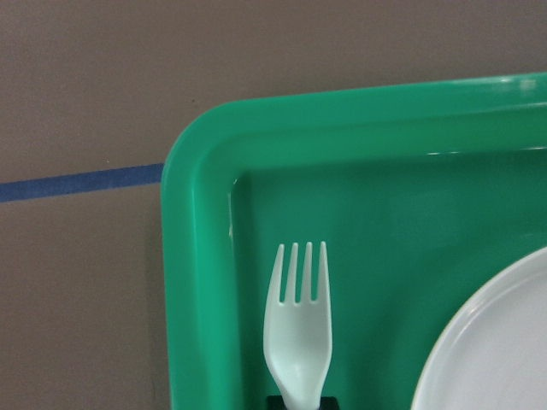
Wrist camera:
The spot at (414, 359) is how far from the camera? Roughly is fine. Answer in a sentence.
The range from the camera to the spot at (414, 359) is 18 centimetres.

Am I right that the spot at (221, 96) is closer to the camera than the spot at (499, 84), or not?
No.

What is the distance between the camera and the spot at (36, 255)? Roughly is fine. Answer in a sentence.
As far as I can tell, the spot at (36, 255) is 20 centimetres from the camera.

please estimate depth for the spot at (32, 369)
Roughly is fine. Answer in a sentence.
The camera sees the spot at (32, 369) at a depth of 19 centimetres.

